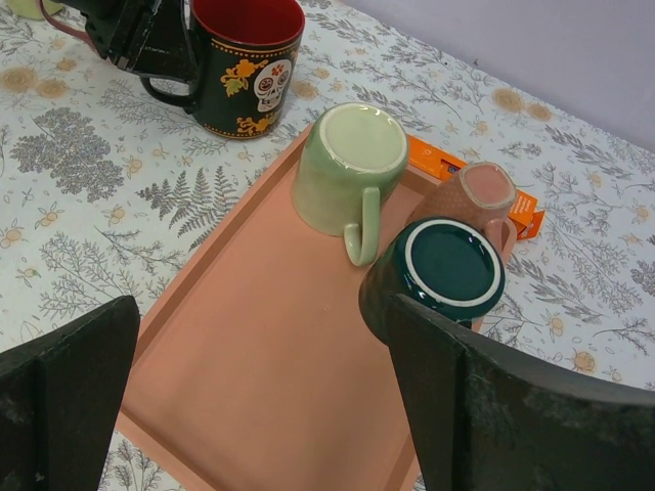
From the camera's view, does the pale green mug @ <356, 147> add to the count of things on the gripper's right side?
Answer:
Yes
Would at least one of these be false in the camera view: 'the dark teal mug @ <438, 266> is left of the gripper', 'the gripper is right of the dark teal mug @ <438, 266>'?
Answer:
Yes
Between saying the dark teal mug @ <438, 266> is on the photo's right and saying it is on the photo's left, which is the mistake, the second or the first?
Answer:
The second
